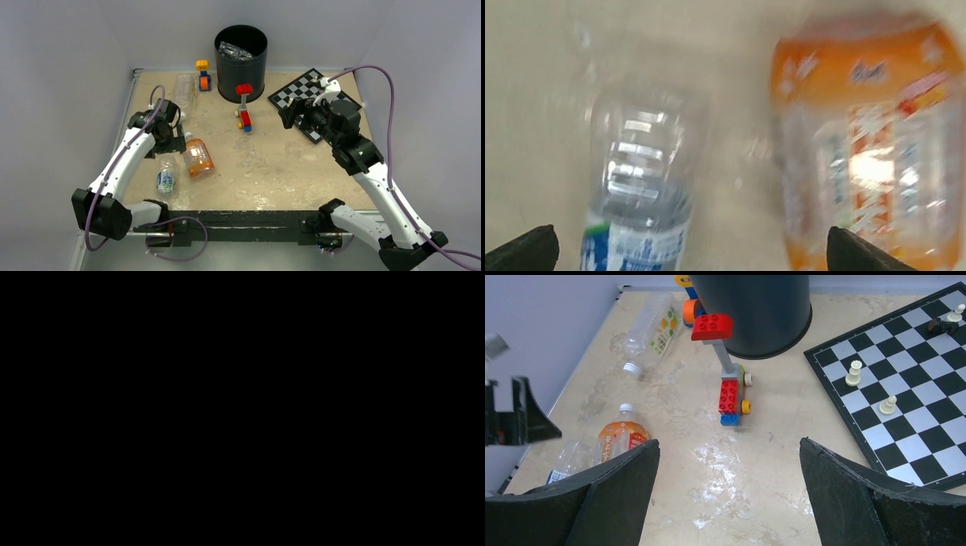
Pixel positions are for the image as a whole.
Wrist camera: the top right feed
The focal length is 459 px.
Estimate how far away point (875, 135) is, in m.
0.215
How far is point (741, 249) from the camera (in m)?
0.335
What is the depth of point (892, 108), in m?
0.209
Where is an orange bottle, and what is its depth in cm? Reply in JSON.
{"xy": [870, 145], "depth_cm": 21.8}
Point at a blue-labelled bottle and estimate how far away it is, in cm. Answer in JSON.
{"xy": [639, 209], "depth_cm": 25.1}
